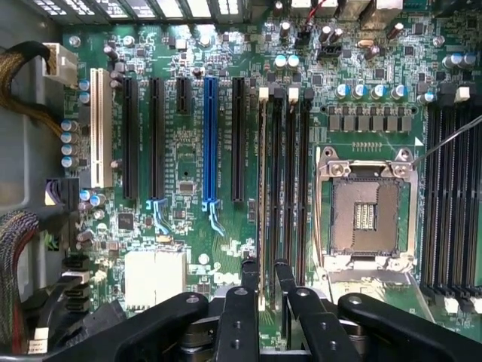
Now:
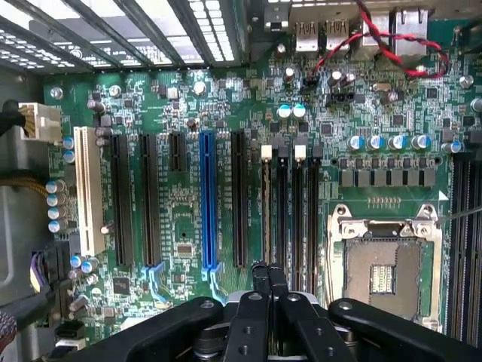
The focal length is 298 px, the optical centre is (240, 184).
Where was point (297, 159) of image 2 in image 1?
[291, 100]
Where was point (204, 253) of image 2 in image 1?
[204, 188]
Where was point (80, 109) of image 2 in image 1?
[96, 57]
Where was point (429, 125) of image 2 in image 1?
[407, 79]
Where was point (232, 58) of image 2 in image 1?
[236, 11]
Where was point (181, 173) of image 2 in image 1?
[186, 116]
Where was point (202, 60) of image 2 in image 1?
[209, 14]
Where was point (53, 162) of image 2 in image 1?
[68, 105]
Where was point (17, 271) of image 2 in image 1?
[32, 198]
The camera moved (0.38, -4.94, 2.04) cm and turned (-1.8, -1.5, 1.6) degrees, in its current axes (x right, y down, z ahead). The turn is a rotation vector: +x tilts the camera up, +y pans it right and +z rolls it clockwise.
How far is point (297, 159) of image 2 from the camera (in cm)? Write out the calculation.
In image 1: (291, 100)
Lens distortion: small
Without the rotation = (291, 100) rotated by (1.8, 1.5, -1.6) degrees = (297, 88)
Disparity in y = 88 - 159 = -71 px
Pixels from centre = 88 - 184 = -96 px
Depth = (focal length * move down - pixels from centre * move ahead) / disparity = (298 * (-4.94) - (-96) * 2.04) / (-71) = (-1472.12 - (-195.84)) / (-71) = -1276.28 / (-71) = 18.0 cm
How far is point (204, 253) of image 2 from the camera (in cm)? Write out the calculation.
In image 1: (204, 188)
Lens distortion: small
Without the rotation = (204, 188) rotated by (1.8, 1.5, -1.6) degrees = (212, 180)
Disparity in y = 180 - 253 = -73 px
Pixels from centre = 180 - 184 = -4 px
Depth = (focal length * move down - pixels from centre * move ahead) / disparity = (298 * (-4.94) - (-4) * 2.04) / (-73) = (-1472.12 - (-8.16)) / (-73) = -1463.96 / (-73) = 20.1 cm
